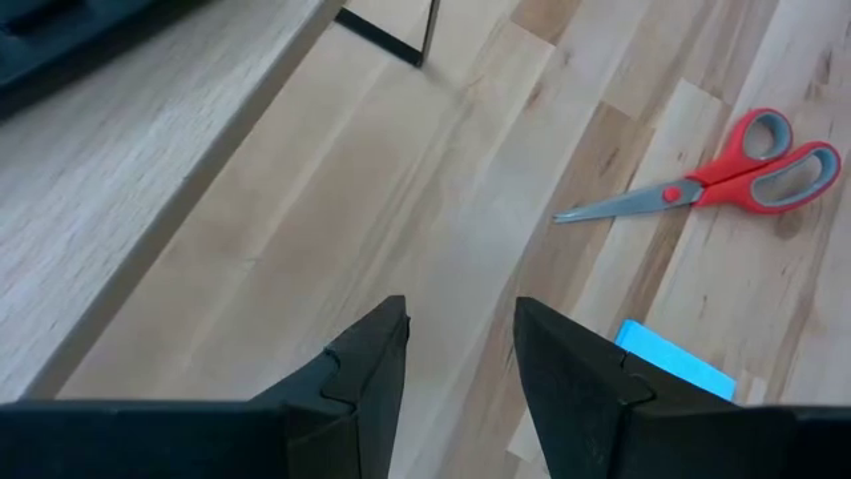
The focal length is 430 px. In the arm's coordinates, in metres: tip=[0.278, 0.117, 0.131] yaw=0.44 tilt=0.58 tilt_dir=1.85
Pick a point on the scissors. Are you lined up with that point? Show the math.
Scissors: pixel (720, 184)
Going straight down, the gripper lands at: (421, 332)
Gap right in the image ≈ 0.199 m
Gap up in the image ≈ 0.096 m
Image right, in the arm's axes = (cos(yaw), sin(yaw)) = (cos(0.44), sin(0.44)) = (0.905, 0.426)
Image up, in the arm's axes = (-sin(yaw), cos(yaw)) = (-0.426, 0.905)
Move = gap right · image right + gap up · image up = 0.199 · (0.905, 0.426) + 0.096 · (-0.426, 0.905) = (0.139, 0.172) m
Goal = tip + move = (0.278, 0.117) + (0.139, 0.172) = (0.417, 0.289) m
Distance to move = √(0.139² + 0.172²) = 0.221 m
Lined up (within 0.02 m)? 0.221 ≥ 0.02, so no
